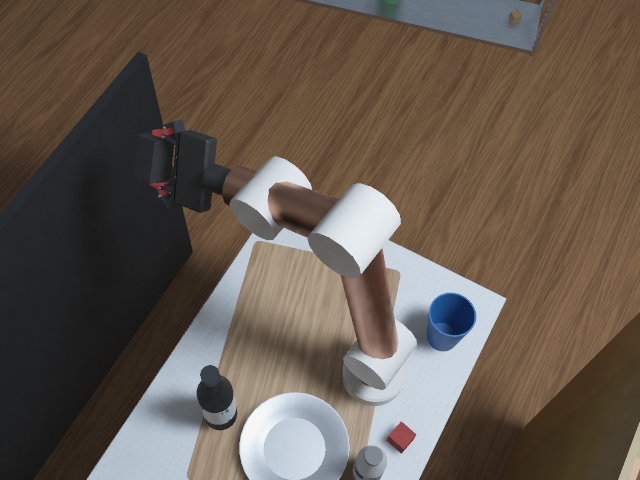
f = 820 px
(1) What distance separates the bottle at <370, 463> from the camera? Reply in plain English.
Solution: The photo places the bottle at <370, 463> at a depth of 1.33 m.
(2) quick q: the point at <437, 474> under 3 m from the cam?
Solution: Yes.
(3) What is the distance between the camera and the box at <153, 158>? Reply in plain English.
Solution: Relative to the camera, the box at <153, 158> sits at a depth of 1.35 m.
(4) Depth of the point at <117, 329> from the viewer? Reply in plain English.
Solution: The point at <117, 329> lies at roughly 2.08 m from the camera.
